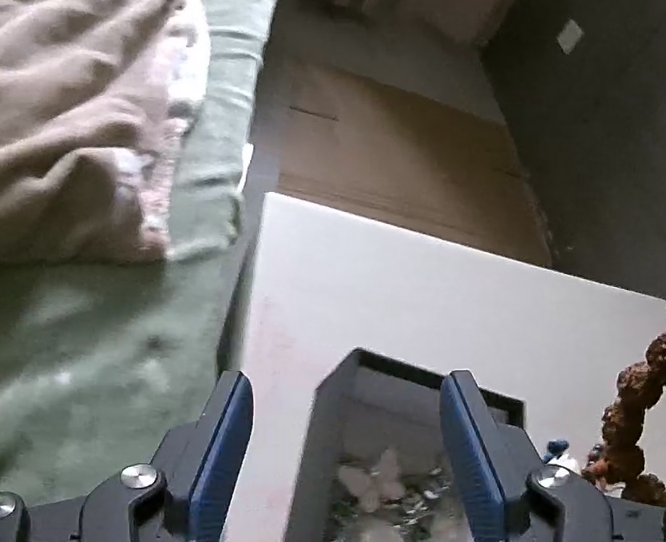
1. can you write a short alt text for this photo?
a gripper reaches over an open dark-rimmed box on a white surface next to a bed-like area with a green cover.
2. Tell me which of the spot at 511,60 and the open grey jewelry box @ 332,468 sits nearer to the lens. Return JSON.
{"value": "open grey jewelry box @ 332,468"}
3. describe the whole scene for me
a gripper with blue-padded fingers hangs over a white surface holding an open box with pale butterfly-like shapes and shiny bits in it, with a string of rough brown beads off to the right. to the left there's a green cover with a fuzzy brownish-pink blanket on top. flat brown cardboard lies on the floor behind, beside a dark wall.
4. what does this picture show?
it shows two dark gripper fingers with blue pads above a white tabletop that has an open box and a string of bumpy brown beads on it.
5. whats closer to the camera the white table @ 420,292 or the spot at 652,182
Return JSON.
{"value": "white table @ 420,292"}
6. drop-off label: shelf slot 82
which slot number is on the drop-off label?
slot 82
